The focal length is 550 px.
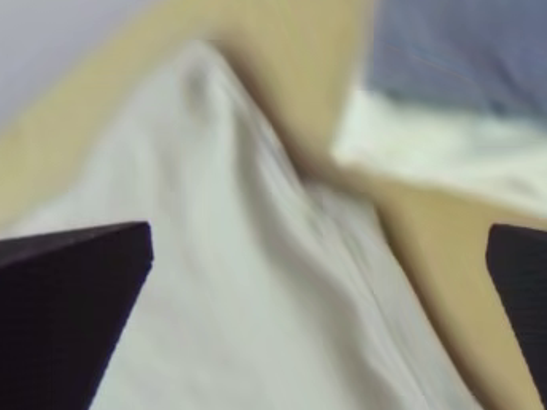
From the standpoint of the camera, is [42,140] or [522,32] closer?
[522,32]

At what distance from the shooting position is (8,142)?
44.3 centimetres

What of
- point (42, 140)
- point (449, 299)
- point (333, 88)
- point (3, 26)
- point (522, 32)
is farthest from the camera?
point (3, 26)

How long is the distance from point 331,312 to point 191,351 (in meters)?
0.098

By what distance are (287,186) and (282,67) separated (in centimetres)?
7.3

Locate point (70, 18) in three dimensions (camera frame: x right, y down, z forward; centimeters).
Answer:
(-20.9, -18.0, 50.4)

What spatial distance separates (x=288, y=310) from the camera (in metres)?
0.309

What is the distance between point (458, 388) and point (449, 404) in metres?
0.010

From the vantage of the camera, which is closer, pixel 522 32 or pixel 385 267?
pixel 522 32

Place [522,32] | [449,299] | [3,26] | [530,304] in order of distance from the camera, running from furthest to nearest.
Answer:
[3,26] → [449,299] → [522,32] → [530,304]

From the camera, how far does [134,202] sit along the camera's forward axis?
0.368 meters

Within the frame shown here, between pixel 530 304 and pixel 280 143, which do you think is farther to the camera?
pixel 280 143

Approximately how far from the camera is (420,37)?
229 millimetres

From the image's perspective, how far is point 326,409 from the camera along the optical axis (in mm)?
293

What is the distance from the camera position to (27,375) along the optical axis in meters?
0.069

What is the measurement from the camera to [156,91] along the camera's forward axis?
368 mm

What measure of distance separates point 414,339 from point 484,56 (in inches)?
5.83

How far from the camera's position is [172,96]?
0.361 metres

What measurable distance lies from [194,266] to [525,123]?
21.2 cm

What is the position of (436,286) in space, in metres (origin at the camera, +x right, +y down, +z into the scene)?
(0.083, 0.044, 0.273)

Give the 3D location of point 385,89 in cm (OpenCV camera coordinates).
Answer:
(5.1, -5.2, 24.1)

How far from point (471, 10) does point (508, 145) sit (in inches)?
2.47

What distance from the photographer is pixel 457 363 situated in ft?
0.865
